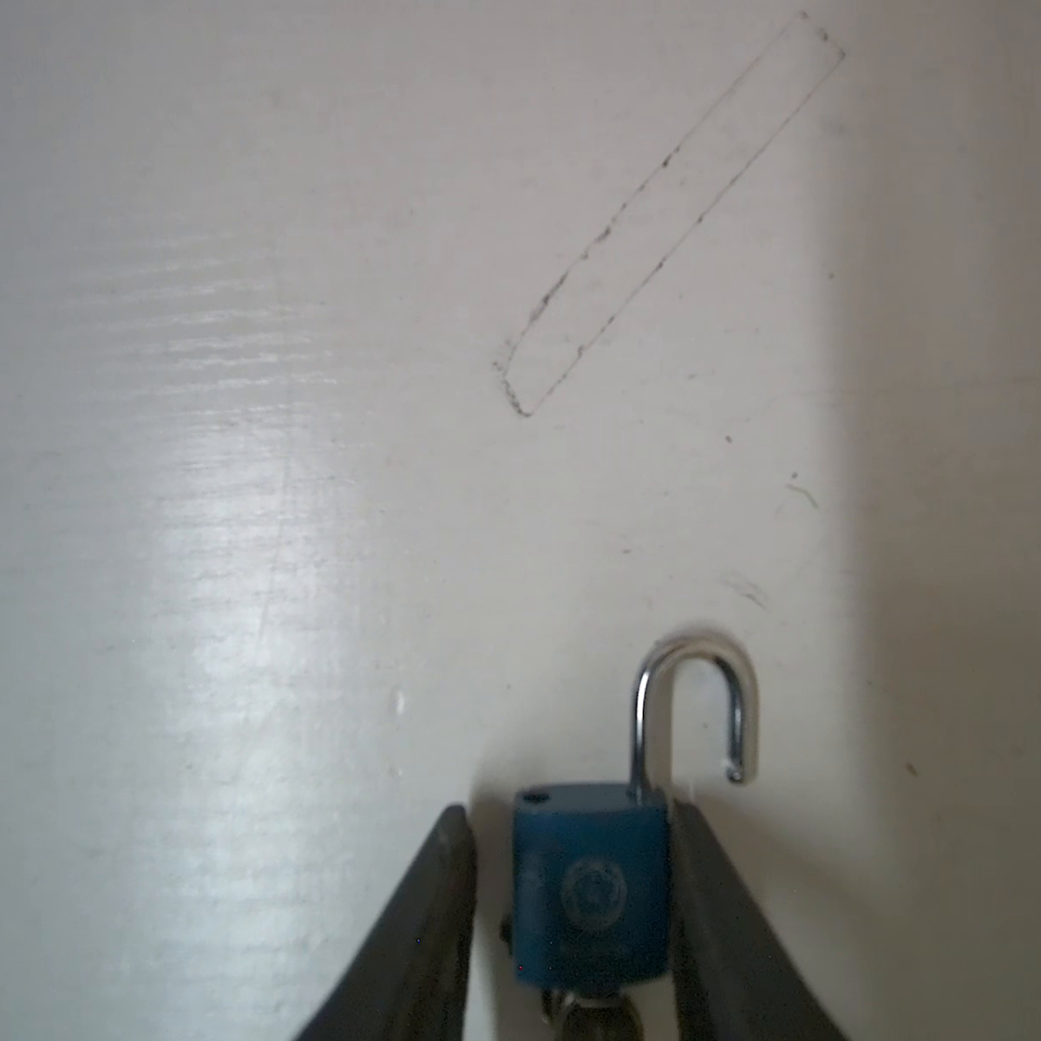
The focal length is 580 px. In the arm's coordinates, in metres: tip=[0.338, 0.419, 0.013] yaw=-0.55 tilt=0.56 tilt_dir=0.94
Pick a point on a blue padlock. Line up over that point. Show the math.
Blue padlock: pixel (589, 833)
Going straight down, the gripper lands at: (566, 839)
Gap right in the image ≈ 0.004 m
Gap up in the image ≈ 0.003 m
Image right, in the arm's axes = (cos(yaw), sin(yaw)) = (cos(-0.55), sin(-0.55)) = (0.853, -0.523)
Image up, in the arm's axes = (-sin(yaw), cos(yaw)) = (0.523, 0.853)
Move = gap right · image right + gap up · image up = 0.004 · (0.853, -0.523) + 0.003 · (0.523, 0.853) = (0.005, 0.000) m
New position = tip + move = (0.338, 0.419) + (0.005, 0.000) = (0.343, 0.419) m
Length of the move = √(0.005² + 0.000²) = 0.005 m
Lined up to begin with (within 0.02 m)? 0.005 < 0.02, so yes
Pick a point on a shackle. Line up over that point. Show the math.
Shackle: pixel (704, 644)
Going straight down, the gripper lands at: (566, 839)
Gap right in the image ≈ 0.024 m
Gap up in the image ≈ 0.029 m
Image right, in the arm's axes = (cos(yaw), sin(yaw)) = (cos(-0.55), sin(-0.55)) = (0.853, -0.523)
Image up, in the arm's axes = (-sin(yaw), cos(yaw)) = (0.523, 0.853)
Move = gap right · image right + gap up · image up = 0.024 · (0.853, -0.523) + 0.029 · (0.523, 0.853) = (0.036, 0.012) m
New position = tip + move = (0.338, 0.419) + (0.036, 0.012) = (0.374, 0.431) m
Length of the move = √(0.036² + 0.012²) = 0.038 m
Lined up to begin with (within 0.02 m)? 0.038 ≥ 0.02, so no
